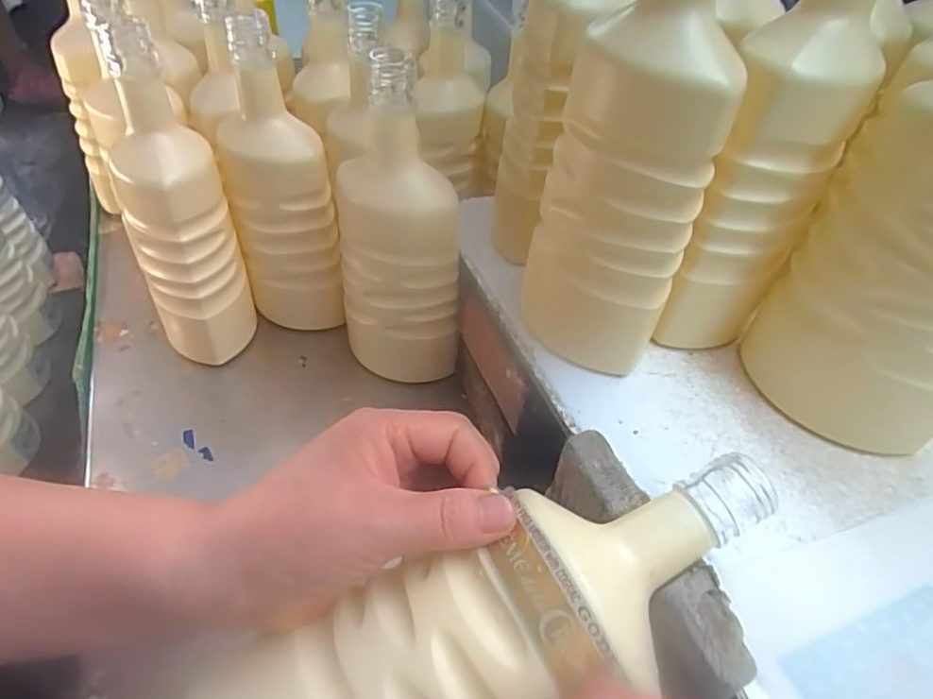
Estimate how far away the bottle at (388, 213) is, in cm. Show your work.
Opposite edges: (396, 49), (396, 382)
Real span ≈ 25.7 cm
Span in the image = 382 − 49 = 333 px
Focal length ≈ 570 px
Depth = focal length × real span / span in the image = 570 × 25.7 / 333 = 44.0 cm
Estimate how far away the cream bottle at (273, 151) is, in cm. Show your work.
Opposite edges: (243, 11), (305, 330)
Real span ≈ 27.2 cm
Span in the image = √((305 − 243)² + (330 − 11)²) = 325 px
Depth = focal length × real span / span in the image = 570 × 27.2 / 325 = 47.7 cm
